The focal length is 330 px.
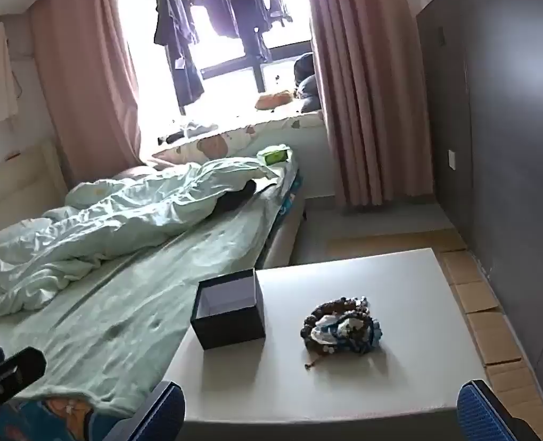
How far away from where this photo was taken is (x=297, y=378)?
36.9 centimetres

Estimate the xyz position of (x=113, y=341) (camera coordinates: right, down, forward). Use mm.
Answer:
(-317, 215, 557)

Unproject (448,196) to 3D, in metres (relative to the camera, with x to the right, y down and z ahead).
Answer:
(0.928, -0.165, 1.575)

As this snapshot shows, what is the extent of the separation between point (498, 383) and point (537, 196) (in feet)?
1.719

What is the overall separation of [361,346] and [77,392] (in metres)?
0.469

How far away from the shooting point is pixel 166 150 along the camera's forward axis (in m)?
2.195

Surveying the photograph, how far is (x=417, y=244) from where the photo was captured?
1.447 m

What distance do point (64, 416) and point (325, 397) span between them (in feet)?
1.506

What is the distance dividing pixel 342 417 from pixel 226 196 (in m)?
0.895

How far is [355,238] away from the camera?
1.649 meters

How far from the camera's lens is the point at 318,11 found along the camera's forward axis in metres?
1.532

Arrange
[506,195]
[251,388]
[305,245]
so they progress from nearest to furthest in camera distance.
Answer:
[251,388] → [506,195] → [305,245]

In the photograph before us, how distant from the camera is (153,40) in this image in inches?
82.61

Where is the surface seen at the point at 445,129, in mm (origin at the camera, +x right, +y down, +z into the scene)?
(833, -495, 1431)

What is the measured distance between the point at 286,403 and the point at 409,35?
6.215 feet

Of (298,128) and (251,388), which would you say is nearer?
(251,388)

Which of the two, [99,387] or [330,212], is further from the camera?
[330,212]

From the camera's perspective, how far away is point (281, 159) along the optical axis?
1653 millimetres

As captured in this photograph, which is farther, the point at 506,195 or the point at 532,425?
the point at 506,195

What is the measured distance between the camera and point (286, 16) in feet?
7.085

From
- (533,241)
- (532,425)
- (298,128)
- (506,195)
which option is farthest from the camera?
(298,128)

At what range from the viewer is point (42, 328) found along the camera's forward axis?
0.691m

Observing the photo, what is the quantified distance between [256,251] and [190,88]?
6.088 feet
